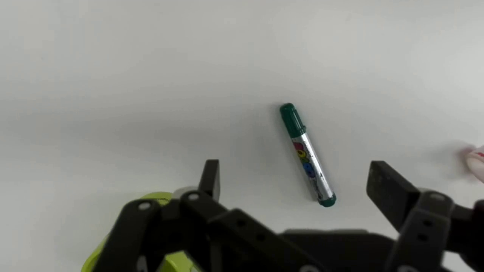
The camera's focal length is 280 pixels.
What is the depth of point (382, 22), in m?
0.264
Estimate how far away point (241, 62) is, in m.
0.272
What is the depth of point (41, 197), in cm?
30.6
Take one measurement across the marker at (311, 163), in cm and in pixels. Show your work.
Actual span ≈ 12.2 cm
Opposite edges: (285, 104), (330, 206)
Span in pixels = √((330 − 285)² + (206 − 104)²) = 111 px
